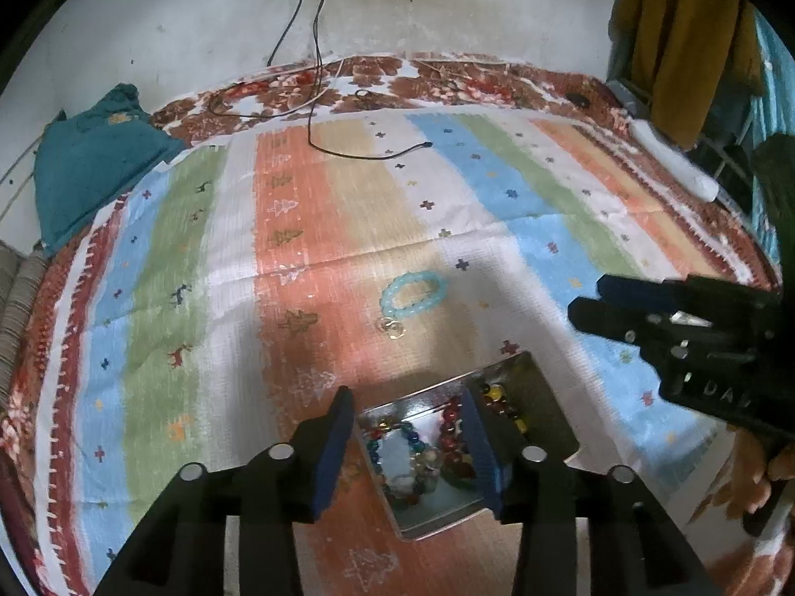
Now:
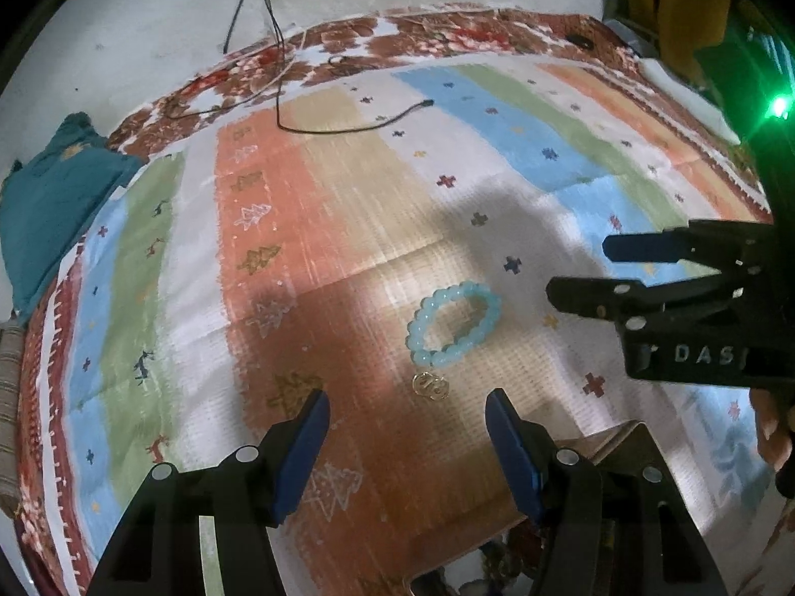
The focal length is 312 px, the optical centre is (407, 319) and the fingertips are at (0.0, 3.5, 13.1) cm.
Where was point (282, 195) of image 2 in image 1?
[305, 196]
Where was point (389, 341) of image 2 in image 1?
[368, 299]
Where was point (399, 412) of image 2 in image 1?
[367, 341]
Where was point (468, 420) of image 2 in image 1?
[413, 352]
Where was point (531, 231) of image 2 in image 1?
[481, 245]
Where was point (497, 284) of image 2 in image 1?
[448, 275]
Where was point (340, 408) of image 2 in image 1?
[327, 334]
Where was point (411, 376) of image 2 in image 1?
[379, 321]
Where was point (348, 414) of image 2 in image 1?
[332, 339]
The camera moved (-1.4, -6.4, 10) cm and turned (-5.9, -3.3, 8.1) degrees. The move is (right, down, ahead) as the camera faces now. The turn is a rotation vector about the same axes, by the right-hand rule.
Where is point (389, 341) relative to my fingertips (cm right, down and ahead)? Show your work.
Match in image 1: (368, 299)
Lens distortion: small
With the camera's turn undone = (368, 299) rotated by (5.9, 3.3, -8.1) degrees = (381, 271)
Parallax in y = 271 − 341 = -70 px
Pixels from centre = 271 − 319 = -48 px
Depth = (focal length × move down − pixels from centre × move ahead) ÷ parallax = (312 × (-6.4) − (-48) × 10) ÷ (-70) = (-1996.8 − (-480)) ÷ (-70) = -1516.8 ÷ (-70) = 21.7 cm
Right of the camera = (x − centre x) × depth ÷ focal length = (389 − 407) × 21.7 ÷ 312 = -1.3 cm
Down from the camera = (y − centre y) × depth ÷ focal length = (341 − 319) × 21.7 ÷ 312 = 1.5 cm
From the fingertips = (right, down, depth) − fingertips = (-1.3, 1.5, 21.7) − (0.0, 3.5, 13.1) = (-1.3, -2.0, 8.6) cm
Between the fingers? no
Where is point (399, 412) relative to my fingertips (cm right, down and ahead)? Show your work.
Match in image 1: (367, 341)
Lens distortion: small
With the camera's turn undone = (367, 341) rotated by (5.9, 3.3, -8.1) degrees = (386, 313)
Parallax in y = 313 − 412 = -99 px
Pixels from centre = 313 − 319 = -6 px
Depth = (focal length × move down − pixels from centre × move ahead) ÷ parallax = (312 × (-6.4) − (-6) × 10) ÷ (-99) = (-1996.8 − (-60)) ÷ (-99) = -1936.8 ÷ (-99) = 19.6 cm
Right of the camera ≈ -0.5 cm
Down from the camera ≈ 6.1 cm
From the fingertips = (right, down, depth) − fingertips = (-0.5, 6.1, 19.6) − (0.0, 3.5, 13.1) = (-0.5, 2.6, 6.5) cm
Between the fingers? no
